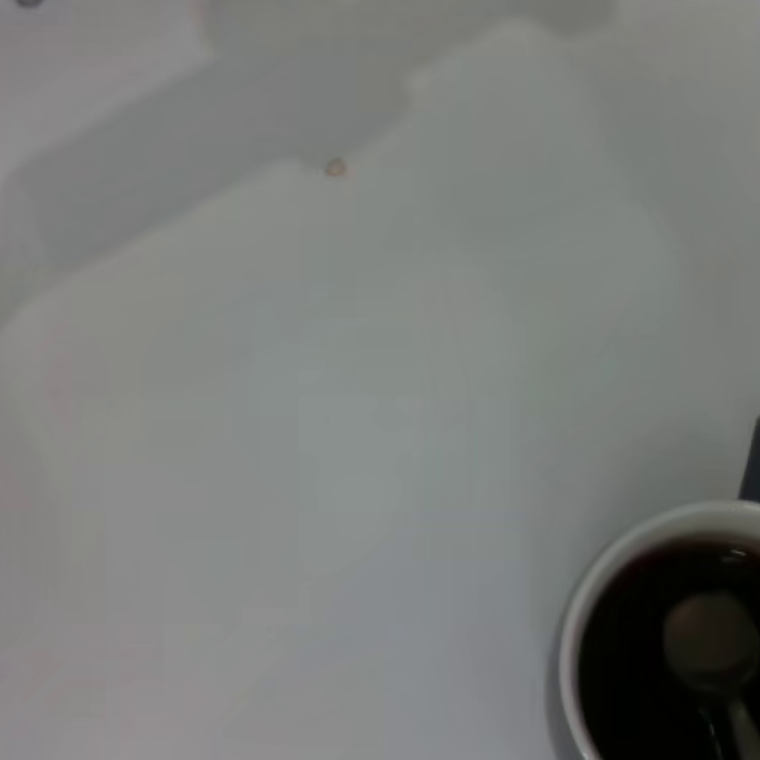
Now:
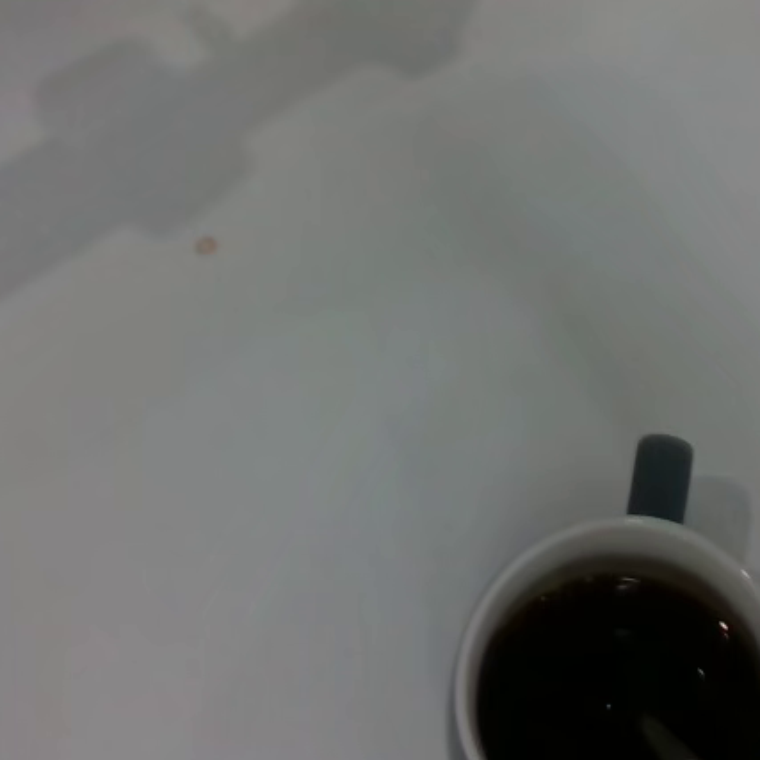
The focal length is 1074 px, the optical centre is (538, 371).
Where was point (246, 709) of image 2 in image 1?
[352, 630]
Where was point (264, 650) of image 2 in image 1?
[372, 576]
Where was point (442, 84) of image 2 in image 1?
[583, 13]
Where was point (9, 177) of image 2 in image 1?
[153, 84]
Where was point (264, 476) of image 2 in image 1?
[381, 406]
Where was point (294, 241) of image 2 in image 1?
[424, 170]
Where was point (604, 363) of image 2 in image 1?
[725, 322]
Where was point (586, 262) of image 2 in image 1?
[716, 214]
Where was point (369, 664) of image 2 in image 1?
[470, 601]
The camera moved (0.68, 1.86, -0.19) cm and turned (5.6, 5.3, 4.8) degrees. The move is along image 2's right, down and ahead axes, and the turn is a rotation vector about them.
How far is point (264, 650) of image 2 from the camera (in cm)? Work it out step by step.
Same point in image 1: (372, 576)
Lens distortion: small
With the camera's turn undone = (372, 576) rotated by (-5.6, -5.3, -4.8) degrees = (286, 710)
Disparity in y = 710 - 650 = 60 px
Pixels from centre = 710 - 371 = 339 px
Depth = (focal length * move down - pixels from centre * move ahead) / disparity = (1074 * 1.86 - 339 * (-0.19)) / 60 = (1997.64 - (-64.41)) / 60 = 2062.05 / 60 = 34.4 cm
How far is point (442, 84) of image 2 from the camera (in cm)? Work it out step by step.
Same point in image 1: (583, 13)
Lens distortion: small
With the camera's turn undone = (583, 13) rotated by (-5.6, -5.3, -4.8) degrees = (459, 127)
Disparity in y = 127 - 84 = 43 px
Pixels from centre = 127 - 371 = -244 px
Depth = (focal length * move down - pixels from centre * move ahead) / disparity = (1074 * 1.86 - (-244) * (-0.19)) / 43 = (1997.64 - 46.36) / 43 = 1951.28 / 43 = 45.4 cm
